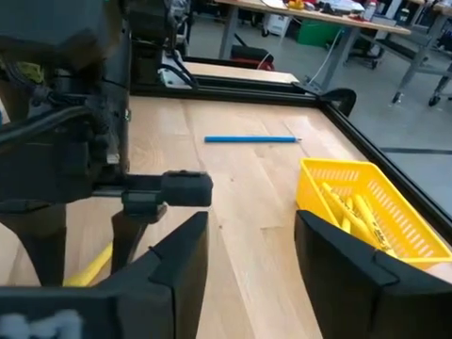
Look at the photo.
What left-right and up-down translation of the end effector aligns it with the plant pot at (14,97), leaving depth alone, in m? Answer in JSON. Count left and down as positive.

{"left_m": 0.247, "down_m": -0.013}

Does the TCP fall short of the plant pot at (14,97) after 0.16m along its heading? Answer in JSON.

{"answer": true}

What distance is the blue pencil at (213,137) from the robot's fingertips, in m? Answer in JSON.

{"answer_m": 0.367}

